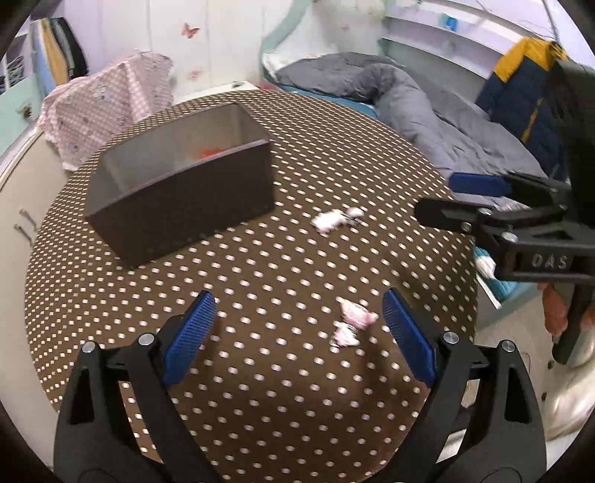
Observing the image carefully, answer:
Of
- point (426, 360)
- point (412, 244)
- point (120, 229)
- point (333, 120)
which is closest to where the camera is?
point (426, 360)

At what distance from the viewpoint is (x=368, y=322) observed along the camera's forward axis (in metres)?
0.135

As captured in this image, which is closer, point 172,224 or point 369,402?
point 369,402

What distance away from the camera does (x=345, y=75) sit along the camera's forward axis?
103.8 cm

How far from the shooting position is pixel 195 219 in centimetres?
15.7

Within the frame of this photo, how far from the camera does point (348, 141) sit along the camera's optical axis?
0.893 ft

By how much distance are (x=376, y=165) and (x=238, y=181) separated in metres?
0.162

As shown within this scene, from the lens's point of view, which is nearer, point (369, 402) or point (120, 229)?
point (369, 402)

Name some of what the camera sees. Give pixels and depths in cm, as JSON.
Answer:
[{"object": "brown polka-dot table", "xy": [260, 390], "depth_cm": 10.8}, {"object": "dark open box", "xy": [179, 186], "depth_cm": 13.0}]

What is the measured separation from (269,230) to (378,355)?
122 millimetres

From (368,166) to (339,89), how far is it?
105.0cm

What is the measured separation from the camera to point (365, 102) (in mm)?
1060

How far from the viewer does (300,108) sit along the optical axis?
332mm

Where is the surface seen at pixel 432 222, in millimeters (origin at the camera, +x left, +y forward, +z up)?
(-77, 116, 5)

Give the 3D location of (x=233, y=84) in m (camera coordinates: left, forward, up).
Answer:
(0.458, 1.332, 1.027)

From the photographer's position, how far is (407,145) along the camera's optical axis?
10.98 inches

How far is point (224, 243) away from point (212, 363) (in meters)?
0.090

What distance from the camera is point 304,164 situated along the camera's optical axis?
234mm
